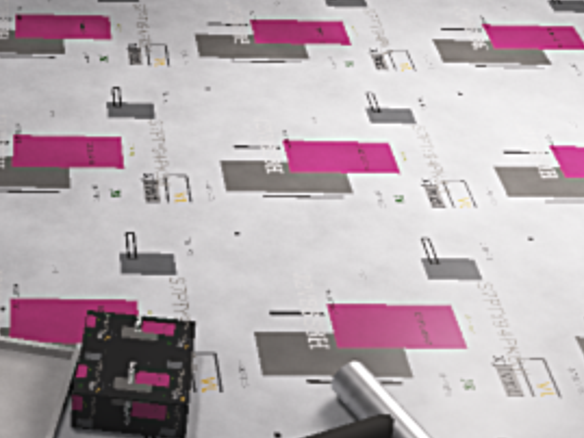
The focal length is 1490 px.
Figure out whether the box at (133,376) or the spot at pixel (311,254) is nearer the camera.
box at (133,376)

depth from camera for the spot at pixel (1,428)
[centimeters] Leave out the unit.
94.2

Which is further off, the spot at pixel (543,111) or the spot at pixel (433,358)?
spot at pixel (543,111)

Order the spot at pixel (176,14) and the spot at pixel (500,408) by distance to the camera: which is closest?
spot at pixel (500,408)

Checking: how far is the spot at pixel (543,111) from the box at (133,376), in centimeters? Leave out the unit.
56.8

